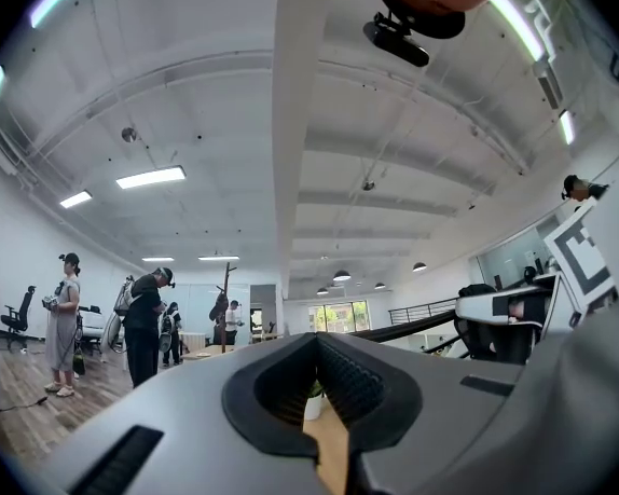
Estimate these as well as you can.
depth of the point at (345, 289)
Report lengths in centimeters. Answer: Estimated at 691 cm.
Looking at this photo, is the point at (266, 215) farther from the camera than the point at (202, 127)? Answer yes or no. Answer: yes
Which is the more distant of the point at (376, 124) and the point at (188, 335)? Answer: The point at (188, 335) lies farther out.
